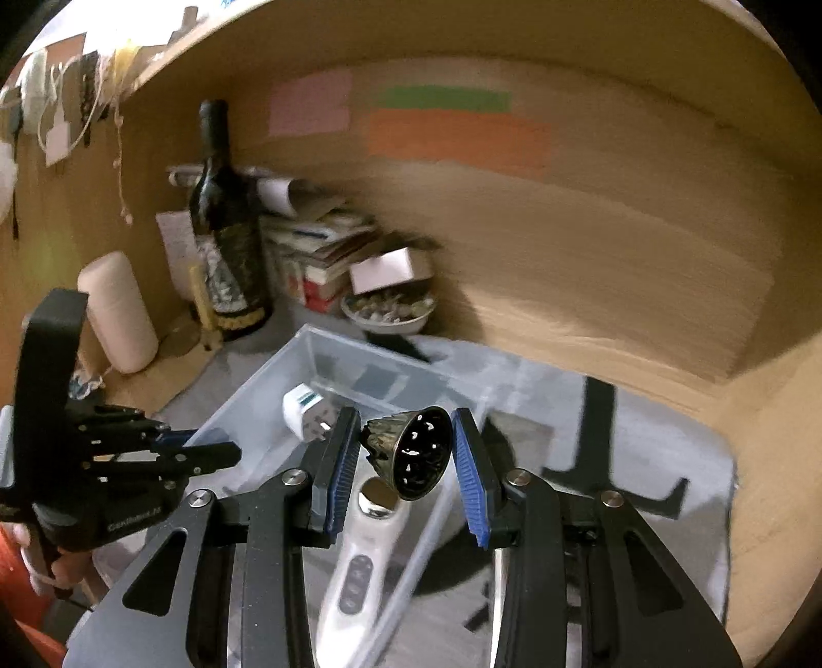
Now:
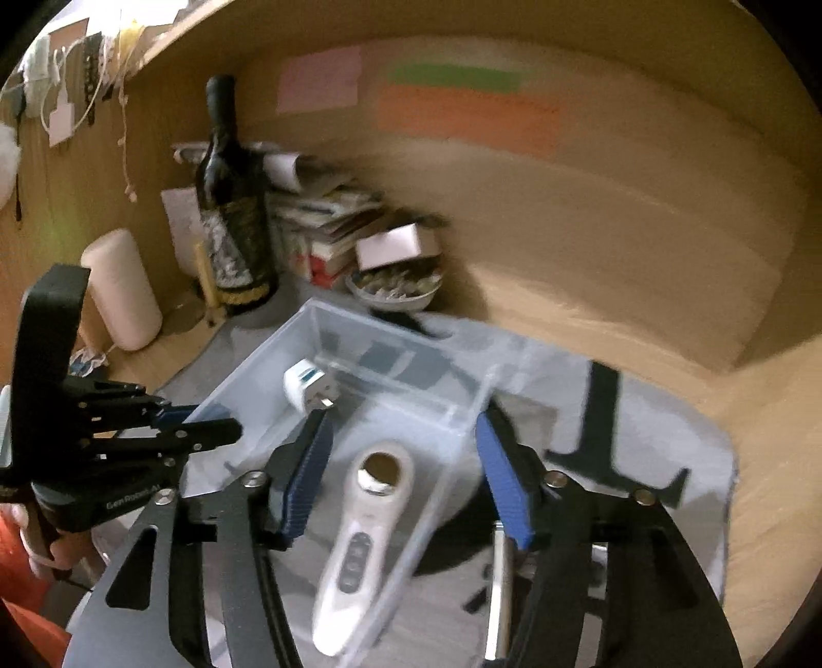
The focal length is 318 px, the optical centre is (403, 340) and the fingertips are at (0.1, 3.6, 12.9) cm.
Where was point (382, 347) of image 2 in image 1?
[377, 370]
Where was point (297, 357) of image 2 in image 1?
[294, 381]
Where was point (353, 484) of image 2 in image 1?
[353, 508]
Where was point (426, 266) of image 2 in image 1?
[419, 289]
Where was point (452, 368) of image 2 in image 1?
[447, 390]
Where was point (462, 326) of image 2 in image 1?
[456, 348]
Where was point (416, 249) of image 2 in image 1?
[409, 272]
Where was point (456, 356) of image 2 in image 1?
[451, 379]
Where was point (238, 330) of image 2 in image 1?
[234, 354]
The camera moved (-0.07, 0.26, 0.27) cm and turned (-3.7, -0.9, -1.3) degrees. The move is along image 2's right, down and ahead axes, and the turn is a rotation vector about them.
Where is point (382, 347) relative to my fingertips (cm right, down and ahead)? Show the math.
Same point in image 1: (377, 370)
Lens distortion: small
With the camera's turn undone = (377, 370) rotated by (3.7, 0.9, 1.3) degrees = (382, 349)
Shift in y = 349 - 347 = 2 px, too small to triangulate
Depth by eye ≈ 25.0 cm
Right of the camera = (x - centre x) * depth / focal length = (382 - 403) * 25.0 / 318 = -1.7 cm
Down from the camera = (y - centre y) * depth / focal length = (347 - 340) * 25.0 / 318 = 0.6 cm
Offset = (right, down, depth) - fingertips = (-1.7, 0.6, 25.0) - (0.1, 3.6, 12.9) = (-1.8, -3.0, 12.1) cm
Between the fingers? no
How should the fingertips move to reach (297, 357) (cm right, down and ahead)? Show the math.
Same point in image 1: (294, 381)
Lens distortion: small
With the camera's turn undone = (294, 381) rotated by (3.7, 0.9, 1.3) degrees = (300, 358)
Shift in x = 300 - 297 = 3 px, too small to triangulate
Depth by eye ≈ 26.1 cm
Right of the camera ≈ -9.1 cm
Down from the camera ≈ 1.4 cm
Offset = (right, down, depth) - fingertips = (-9.1, 1.4, 26.1) - (0.1, 3.6, 12.9) = (-9.2, -2.2, 13.2) cm
Between the fingers? no
